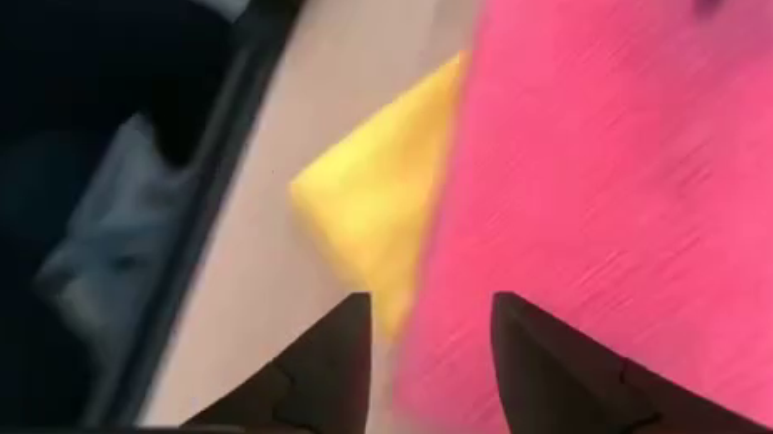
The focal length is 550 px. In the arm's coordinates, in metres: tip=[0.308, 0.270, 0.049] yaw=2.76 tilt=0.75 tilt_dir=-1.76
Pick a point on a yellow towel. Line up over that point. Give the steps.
Yellow towel: pixel (364, 192)
Spot straight below the gripper: (455, 349)
Offset right in the picture ≈ -0.028 m
Offset up in the picture ≈ 0.052 m
Picture right, in the arm's axes = (cos(yaw), sin(yaw)) = (cos(2.76), sin(2.76)) = (-0.928, 0.372)
Picture up, in the arm's axes = (-sin(yaw), cos(yaw)) = (-0.372, -0.928)
Move = offset right × picture right + offset up × picture up = -0.028 × (-0.928, 0.372) + 0.052 × (-0.372, -0.928) = (0.007, -0.059) m
New position = tip + move = (0.308, 0.270) + (0.007, -0.059) = (0.315, 0.211) m
Length of the move = √(0.007² + (-0.059)²) = 0.059 m
Lined up to begin with (within 0.02 m)? 0.059 ≥ 0.02, so no
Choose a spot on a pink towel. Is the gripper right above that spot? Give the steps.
Pink towel: pixel (623, 55)
Spot straight below the gripper: (455, 349)
Offset right in the picture ≈ 0.057 m
Offset up in the picture ≈ 0.091 m
Picture right, in the arm's axes = (cos(yaw), sin(yaw)) = (cos(2.76), sin(2.76)) = (-0.928, 0.372)
Picture up, in the arm's axes = (-sin(yaw), cos(yaw)) = (-0.372, -0.928)
Move = offset right × picture right + offset up × picture up = 0.057 × (-0.928, 0.372) + 0.091 × (-0.372, -0.928) = (-0.087, -0.063) m
New position = tip + move = (0.308, 0.270) + (-0.087, -0.063) = (0.221, 0.207) m
Length of the move = √((-0.087)² + (-0.063)²) = 0.107 m
Lined up (within 0.02 m)? 0.107 ≥ 0.02, so no
